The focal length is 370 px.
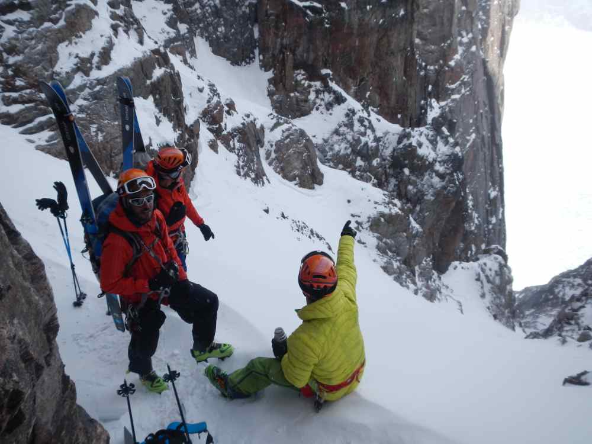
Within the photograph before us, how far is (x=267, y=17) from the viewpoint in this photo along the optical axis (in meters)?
30.5

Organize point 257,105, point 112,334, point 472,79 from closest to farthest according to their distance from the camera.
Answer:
point 112,334 → point 257,105 → point 472,79

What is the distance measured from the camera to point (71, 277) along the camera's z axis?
4805mm

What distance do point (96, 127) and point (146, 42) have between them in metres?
4.99

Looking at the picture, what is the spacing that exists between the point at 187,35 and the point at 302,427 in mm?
29051

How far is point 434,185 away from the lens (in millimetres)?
30875

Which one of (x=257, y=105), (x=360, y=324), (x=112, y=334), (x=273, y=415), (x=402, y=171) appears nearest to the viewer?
(x=273, y=415)

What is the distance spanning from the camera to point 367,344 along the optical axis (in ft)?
19.1

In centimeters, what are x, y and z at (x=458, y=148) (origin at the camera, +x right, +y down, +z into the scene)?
(1388, -625, 3159)

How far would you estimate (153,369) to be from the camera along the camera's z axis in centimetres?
384

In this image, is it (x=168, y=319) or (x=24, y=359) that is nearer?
(x=24, y=359)

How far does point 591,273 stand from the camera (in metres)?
17.6

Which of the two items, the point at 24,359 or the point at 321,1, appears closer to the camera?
the point at 24,359

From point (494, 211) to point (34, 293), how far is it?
44288mm

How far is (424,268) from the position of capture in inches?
1135

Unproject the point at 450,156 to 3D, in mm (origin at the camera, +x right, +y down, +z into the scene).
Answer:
(13010, -5519, 31203)

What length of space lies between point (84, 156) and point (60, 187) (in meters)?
0.73

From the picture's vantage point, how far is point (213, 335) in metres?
4.00

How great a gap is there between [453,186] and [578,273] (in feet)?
36.6

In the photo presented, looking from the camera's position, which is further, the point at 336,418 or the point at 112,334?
the point at 112,334

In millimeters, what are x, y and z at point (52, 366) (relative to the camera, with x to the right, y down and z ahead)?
(-1629, 964, 2473)

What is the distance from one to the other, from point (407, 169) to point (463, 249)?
11.5 meters

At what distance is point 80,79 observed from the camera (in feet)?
30.1
